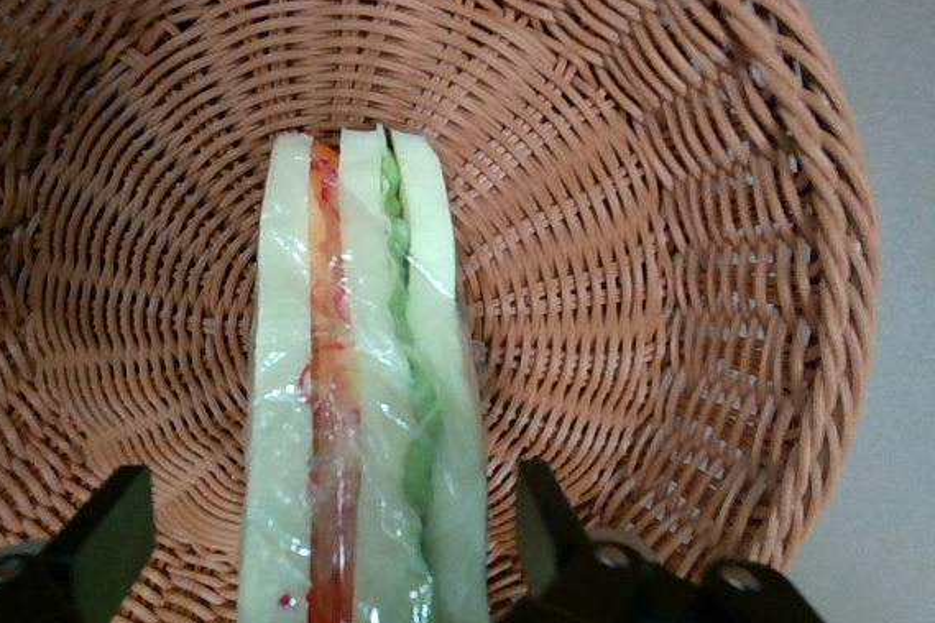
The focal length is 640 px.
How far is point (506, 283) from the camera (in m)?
0.208
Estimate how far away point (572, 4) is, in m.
0.176
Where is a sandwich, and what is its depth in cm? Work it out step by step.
Location: (352, 405)
Opposite edges: (250, 389), (475, 389)
Span in pixels = 475 - 250 = 225 px
Real span ≈ 4.9 cm
Depth = focal length * real span / span in pixels = 640 * 4.9 / 225 = 13.9 cm
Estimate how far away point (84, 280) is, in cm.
21.2
